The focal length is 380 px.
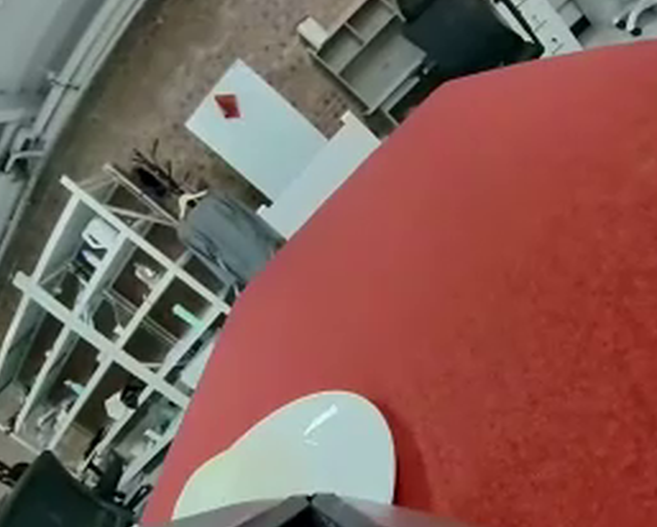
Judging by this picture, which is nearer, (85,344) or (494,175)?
(494,175)

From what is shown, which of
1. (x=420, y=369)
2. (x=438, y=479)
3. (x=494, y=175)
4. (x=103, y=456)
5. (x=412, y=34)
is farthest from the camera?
(x=103, y=456)

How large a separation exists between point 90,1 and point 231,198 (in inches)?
61.88

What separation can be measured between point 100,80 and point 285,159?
1.453m

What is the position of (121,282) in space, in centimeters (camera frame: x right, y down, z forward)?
(-151.7, 11.3, 262.9)

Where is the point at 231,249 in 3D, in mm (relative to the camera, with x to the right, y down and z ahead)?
(-576, -89, 2262)

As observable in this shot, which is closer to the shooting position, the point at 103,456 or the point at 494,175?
the point at 494,175

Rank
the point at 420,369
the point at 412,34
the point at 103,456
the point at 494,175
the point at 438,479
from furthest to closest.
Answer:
1. the point at 103,456
2. the point at 412,34
3. the point at 494,175
4. the point at 420,369
5. the point at 438,479

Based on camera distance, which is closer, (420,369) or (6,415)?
(420,369)

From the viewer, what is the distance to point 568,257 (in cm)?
20.0

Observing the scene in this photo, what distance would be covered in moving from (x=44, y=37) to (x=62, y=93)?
0.361 meters

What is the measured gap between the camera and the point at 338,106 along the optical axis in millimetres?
2410

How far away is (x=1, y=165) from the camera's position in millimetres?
2065

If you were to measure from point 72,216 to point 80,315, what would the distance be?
26.82 inches

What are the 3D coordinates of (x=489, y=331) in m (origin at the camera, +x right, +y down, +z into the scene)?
(0.093, 0.038, 0.210)

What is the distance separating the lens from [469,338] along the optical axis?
218 mm

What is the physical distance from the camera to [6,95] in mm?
1899

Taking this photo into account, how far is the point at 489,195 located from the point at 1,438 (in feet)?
13.864

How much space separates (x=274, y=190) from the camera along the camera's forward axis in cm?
211.4

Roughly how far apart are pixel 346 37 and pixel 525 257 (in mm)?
2465

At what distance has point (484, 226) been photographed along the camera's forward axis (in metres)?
0.288

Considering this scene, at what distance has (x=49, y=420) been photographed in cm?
265.9

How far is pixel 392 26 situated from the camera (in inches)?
88.25
